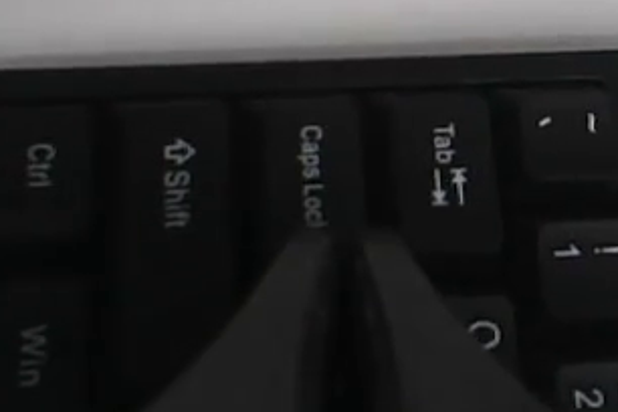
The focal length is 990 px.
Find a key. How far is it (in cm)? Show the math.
Pixel: (33, 152)
Endpoints: (31, 108), (31, 247)
Span in the image = 247 - 108 = 139 px
Real span ≈ 2.0 cm
Depth = focal length · real span / span in the image = 990 · 2.0 / 139 = 14.2 cm
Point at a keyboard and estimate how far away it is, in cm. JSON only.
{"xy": [59, 229], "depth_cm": 13.4}
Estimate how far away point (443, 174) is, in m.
0.141
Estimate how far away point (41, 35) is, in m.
0.162
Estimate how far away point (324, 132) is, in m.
0.142
